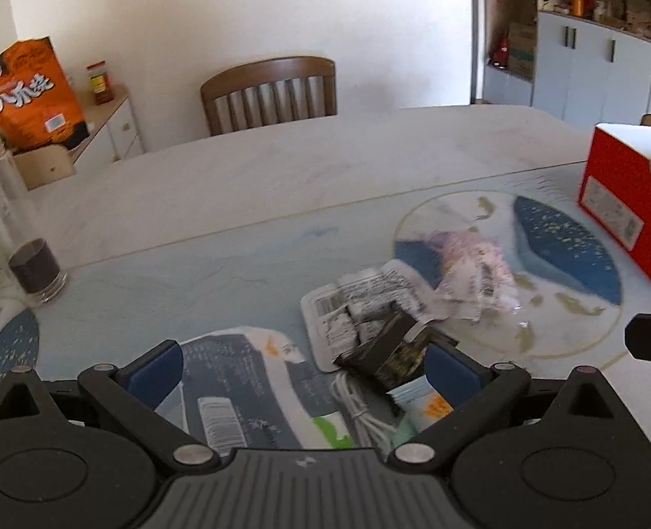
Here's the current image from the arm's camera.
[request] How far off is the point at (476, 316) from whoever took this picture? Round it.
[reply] Approx. 10 in
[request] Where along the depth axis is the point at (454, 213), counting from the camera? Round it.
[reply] Approx. 16 in
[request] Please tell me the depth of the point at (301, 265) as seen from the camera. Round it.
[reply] Approx. 14 in
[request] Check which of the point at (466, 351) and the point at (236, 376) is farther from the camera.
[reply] The point at (466, 351)
